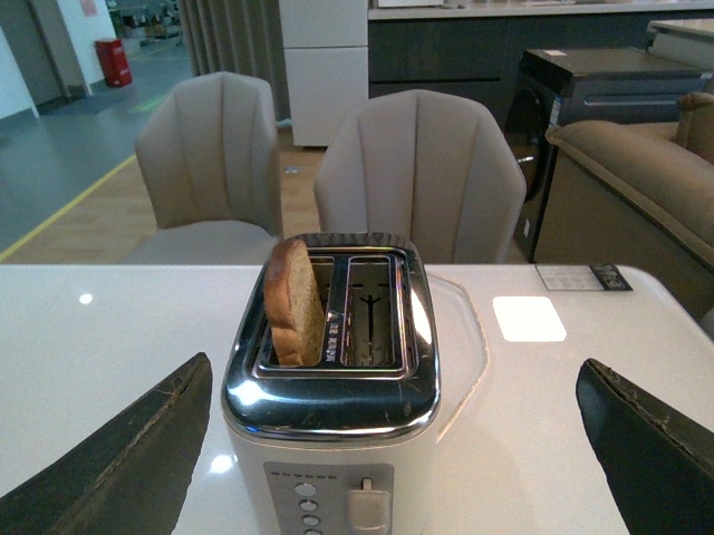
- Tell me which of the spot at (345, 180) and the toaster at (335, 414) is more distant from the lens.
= spot at (345, 180)
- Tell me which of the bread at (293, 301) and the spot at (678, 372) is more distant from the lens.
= spot at (678, 372)
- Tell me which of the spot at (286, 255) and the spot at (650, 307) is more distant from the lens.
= spot at (650, 307)
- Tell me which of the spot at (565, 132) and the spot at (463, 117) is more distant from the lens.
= spot at (565, 132)
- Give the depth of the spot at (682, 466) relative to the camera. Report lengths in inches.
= 2.8
